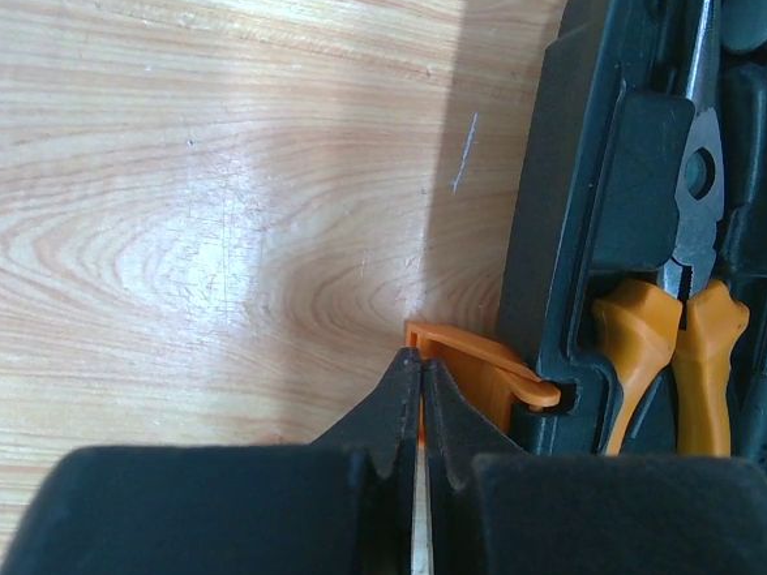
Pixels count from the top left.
Suppose the orange latch at pixel (492,377) is centered in the frame; which way should the camera turn to center the orange-handled pliers at pixel (681,320) instead, left or right?
Answer: right
After rotating the picture a whole turn, is the orange latch at pixel (492,377) on the left or right of the orange-handled pliers at pixel (681,320)?
Answer: left
